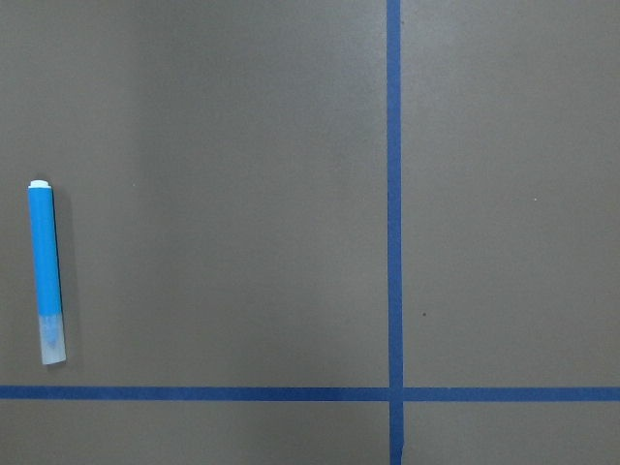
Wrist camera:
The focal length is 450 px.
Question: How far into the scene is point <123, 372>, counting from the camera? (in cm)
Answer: 33.1

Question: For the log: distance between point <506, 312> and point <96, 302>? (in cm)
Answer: 30.0

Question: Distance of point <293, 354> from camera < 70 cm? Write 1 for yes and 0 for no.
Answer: 1

